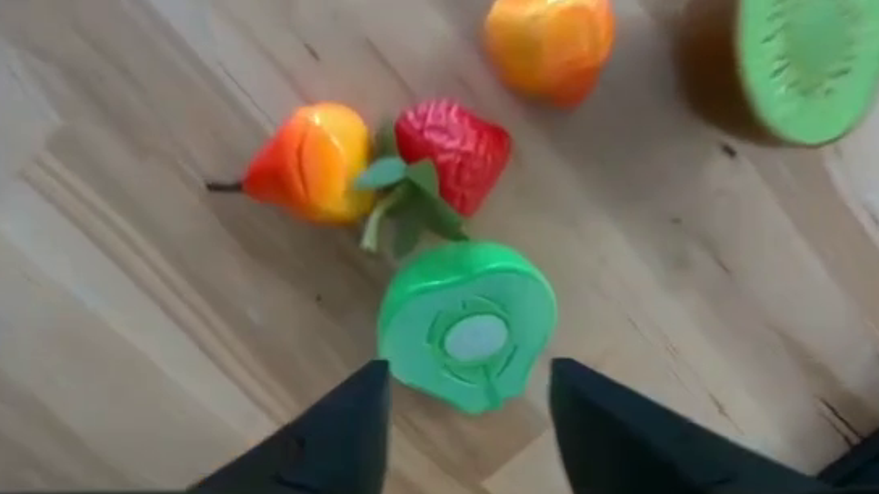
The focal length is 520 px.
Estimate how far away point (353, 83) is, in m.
0.146
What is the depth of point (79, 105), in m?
0.142
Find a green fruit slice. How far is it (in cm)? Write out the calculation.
Pixel: (467, 341)
Opposite edges: (429, 393), (501, 245)
Size in the image = √((501 - 429)² + (393 - 245)²) = 165 px
True size ≈ 4.3 cm
Depth = focal length · true size / size in the image = 520 · 4.3 / 165 = 13.6 cm
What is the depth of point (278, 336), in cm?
16.4
